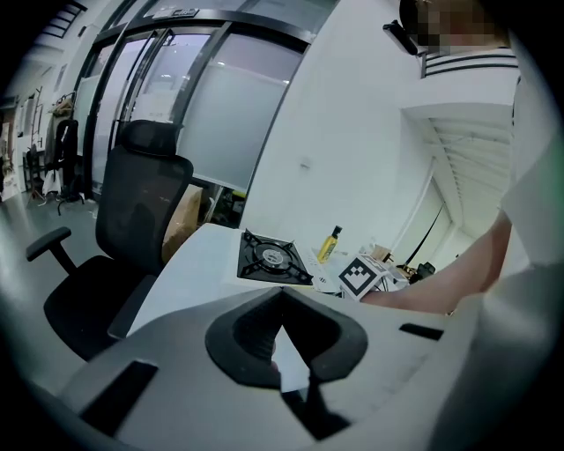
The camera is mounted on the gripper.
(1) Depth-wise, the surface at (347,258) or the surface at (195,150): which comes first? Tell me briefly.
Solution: The surface at (347,258), by the look of it.
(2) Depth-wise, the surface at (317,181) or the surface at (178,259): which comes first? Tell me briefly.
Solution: The surface at (178,259), by the look of it.
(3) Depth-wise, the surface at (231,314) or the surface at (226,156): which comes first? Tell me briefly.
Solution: The surface at (231,314), by the look of it.
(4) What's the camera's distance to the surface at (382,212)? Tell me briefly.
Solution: Somewhere near 1443 millimeters.
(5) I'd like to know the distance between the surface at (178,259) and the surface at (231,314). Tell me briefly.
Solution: It comes to 402 millimeters.
